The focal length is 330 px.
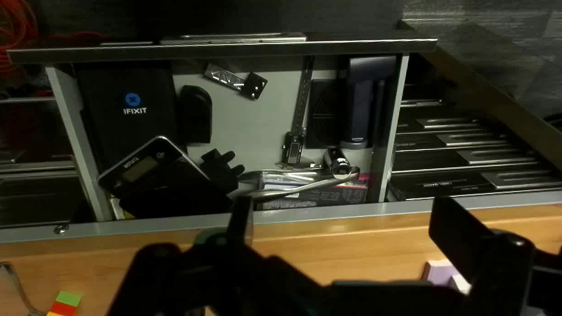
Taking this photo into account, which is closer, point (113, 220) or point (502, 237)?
point (502, 237)

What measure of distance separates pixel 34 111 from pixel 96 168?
60.5 centimetres

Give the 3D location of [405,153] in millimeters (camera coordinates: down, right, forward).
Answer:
(-10, 290, 779)

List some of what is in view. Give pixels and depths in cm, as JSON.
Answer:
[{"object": "open drawer", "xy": [247, 124], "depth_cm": 58.2}]

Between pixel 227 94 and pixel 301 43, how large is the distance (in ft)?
0.498

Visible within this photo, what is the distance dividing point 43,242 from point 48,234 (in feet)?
0.058

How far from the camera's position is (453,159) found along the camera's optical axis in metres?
0.761

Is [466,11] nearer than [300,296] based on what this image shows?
No

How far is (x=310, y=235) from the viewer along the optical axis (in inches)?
20.65

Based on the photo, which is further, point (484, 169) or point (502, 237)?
point (484, 169)

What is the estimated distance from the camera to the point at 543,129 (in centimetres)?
76.0

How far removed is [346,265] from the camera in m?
0.561

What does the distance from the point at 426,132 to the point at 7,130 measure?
1083 millimetres

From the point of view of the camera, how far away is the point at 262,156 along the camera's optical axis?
61.5 centimetres

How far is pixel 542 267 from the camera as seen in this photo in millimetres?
111

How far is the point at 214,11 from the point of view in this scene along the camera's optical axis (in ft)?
4.083

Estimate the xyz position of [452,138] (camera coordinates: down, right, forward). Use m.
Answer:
(-0.049, 0.434, 0.849)

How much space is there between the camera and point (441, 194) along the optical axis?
0.642 m
